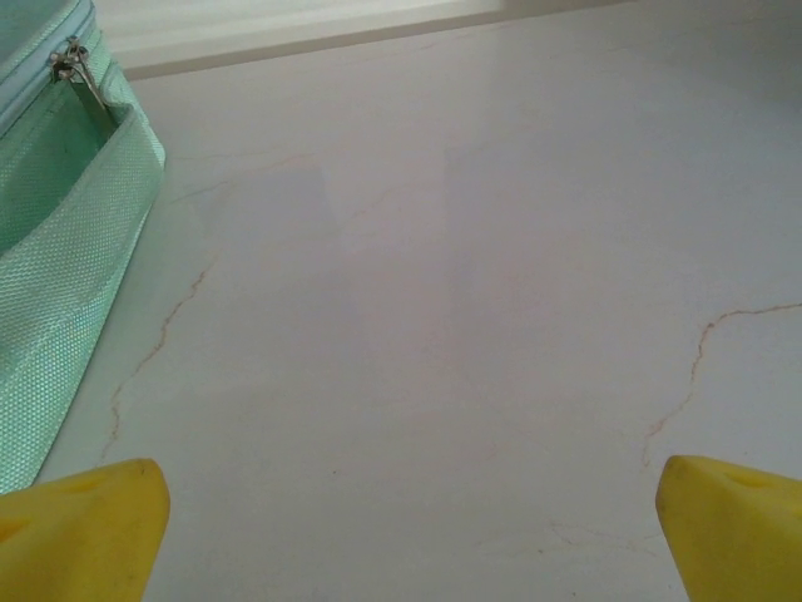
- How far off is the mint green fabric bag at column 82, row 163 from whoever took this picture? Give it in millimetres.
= 195
